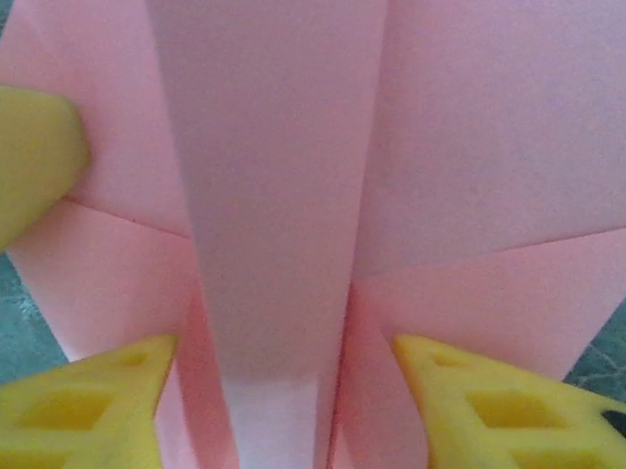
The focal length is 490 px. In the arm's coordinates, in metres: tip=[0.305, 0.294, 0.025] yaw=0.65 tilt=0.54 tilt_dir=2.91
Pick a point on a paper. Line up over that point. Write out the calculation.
Paper: pixel (380, 84)
Where the gripper would land: (289, 358)
Offset right in the image ≈ 0.016 m
Offset up in the image ≈ 0.051 m
Image right, in the arm's axes = (cos(yaw), sin(yaw)) = (cos(0.65), sin(0.65)) = (0.796, 0.605)
Image up, in the arm's axes = (-sin(yaw), cos(yaw)) = (-0.605, 0.796)
Move = offset right · image right + offset up · image up = 0.016 · (0.796, 0.605) + 0.051 · (-0.605, 0.796) = (-0.018, 0.050) m
Goal = tip + move = (0.305, 0.294) + (-0.018, 0.050) = (0.287, 0.344) m
Length of the move = √((-0.018)² + 0.050²) = 0.053 m
Lined up already (within 0.02 m)? 0.053 ≥ 0.02, so no
